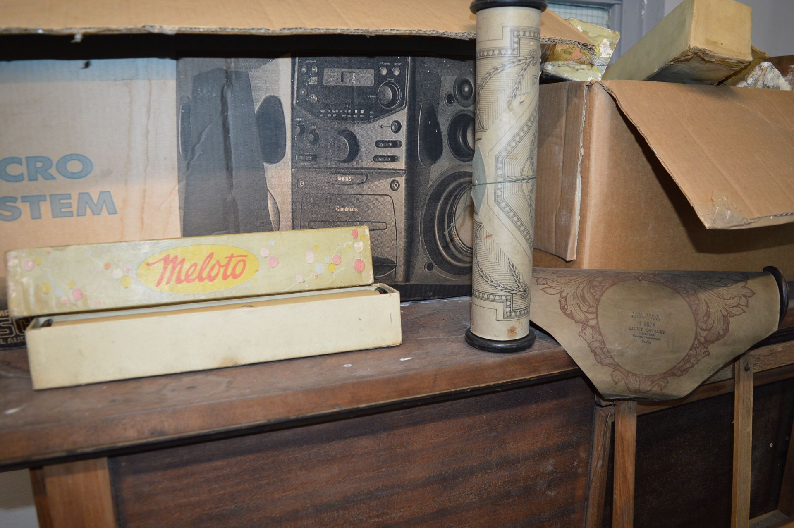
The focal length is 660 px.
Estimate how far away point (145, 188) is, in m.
0.610
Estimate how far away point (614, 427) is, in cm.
63.5
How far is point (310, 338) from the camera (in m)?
0.540
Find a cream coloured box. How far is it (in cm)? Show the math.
Position in the image: (209, 335)
Endpoints: (29, 354), (397, 313)
Size in pixels = sqrt((397 - 29)^2 + (354 - 313)^2) = 370 px
Physical size ≈ 29.1 cm
Distance = focal length * physical size / size in pixels = 660 * 29.1 / 370 = 51.9 cm
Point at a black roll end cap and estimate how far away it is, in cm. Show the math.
Position in the image: (501, 344)
Endpoints: (466, 341), (534, 344)
Size in pixels = sqrt((534 - 466)^2 + (344 - 341)^2) = 68 px
Physical size ≈ 5.9 cm
Distance = focal length * physical size / size in pixels = 660 * 5.9 / 68 = 57.3 cm
